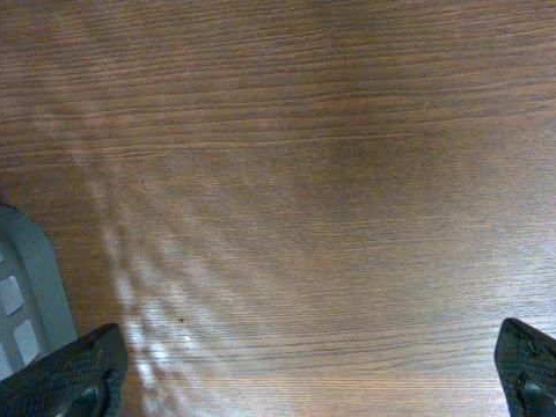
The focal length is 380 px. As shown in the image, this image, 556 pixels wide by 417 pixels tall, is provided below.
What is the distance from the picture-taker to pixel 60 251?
0.946 feet

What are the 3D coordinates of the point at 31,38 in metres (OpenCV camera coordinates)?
(-0.149, -0.103, 0.243)

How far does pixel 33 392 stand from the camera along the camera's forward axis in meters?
0.07

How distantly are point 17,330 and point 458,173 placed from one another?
285 mm

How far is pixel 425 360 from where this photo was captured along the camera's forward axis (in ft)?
0.85

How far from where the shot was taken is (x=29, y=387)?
0.224ft

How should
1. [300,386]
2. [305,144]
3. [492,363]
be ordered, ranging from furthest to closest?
[300,386]
[492,363]
[305,144]

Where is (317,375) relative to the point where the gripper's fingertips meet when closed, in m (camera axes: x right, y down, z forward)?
(0.022, 0.092, 0.186)

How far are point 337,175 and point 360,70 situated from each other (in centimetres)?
6.3

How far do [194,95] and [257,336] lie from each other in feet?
0.57

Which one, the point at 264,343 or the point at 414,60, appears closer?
the point at 414,60

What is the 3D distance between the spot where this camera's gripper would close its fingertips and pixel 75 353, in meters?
0.05

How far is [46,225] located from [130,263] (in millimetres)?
65

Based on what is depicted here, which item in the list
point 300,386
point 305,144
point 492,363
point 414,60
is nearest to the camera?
point 414,60

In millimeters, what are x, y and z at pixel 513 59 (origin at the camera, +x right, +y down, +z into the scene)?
(128, -81, 192)

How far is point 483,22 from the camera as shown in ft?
0.62

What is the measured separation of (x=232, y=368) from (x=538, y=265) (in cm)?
22.9

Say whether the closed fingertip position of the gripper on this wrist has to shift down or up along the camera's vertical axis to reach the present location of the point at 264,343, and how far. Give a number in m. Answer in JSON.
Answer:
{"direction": "down", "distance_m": 0.066}

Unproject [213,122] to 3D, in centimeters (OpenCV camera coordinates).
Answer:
(-3.9, -5.3, 23.6)

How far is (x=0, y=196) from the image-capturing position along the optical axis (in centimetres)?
28.3

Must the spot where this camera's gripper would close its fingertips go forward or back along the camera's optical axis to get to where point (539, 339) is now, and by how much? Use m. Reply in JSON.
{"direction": "back", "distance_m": 0.019}

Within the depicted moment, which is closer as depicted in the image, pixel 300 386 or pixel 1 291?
pixel 1 291

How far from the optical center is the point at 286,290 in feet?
0.86

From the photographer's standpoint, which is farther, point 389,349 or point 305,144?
point 389,349

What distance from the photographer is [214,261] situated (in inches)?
10.48

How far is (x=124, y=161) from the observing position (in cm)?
25.6

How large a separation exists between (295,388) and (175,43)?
0.25 meters
